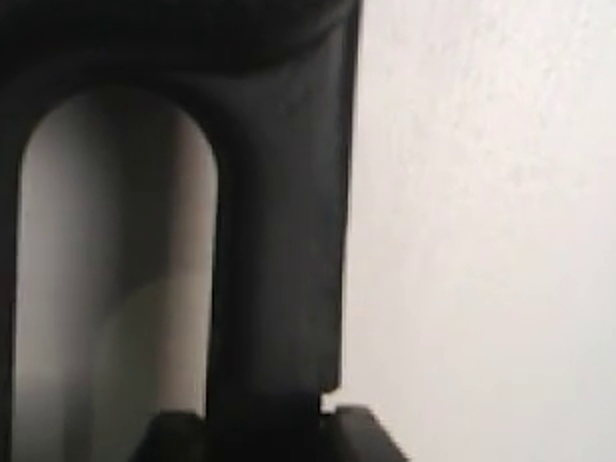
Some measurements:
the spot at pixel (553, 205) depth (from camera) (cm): 15.1
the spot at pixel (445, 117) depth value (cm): 14.6
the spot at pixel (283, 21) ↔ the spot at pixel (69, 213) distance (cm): 5.6
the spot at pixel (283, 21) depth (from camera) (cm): 9.3
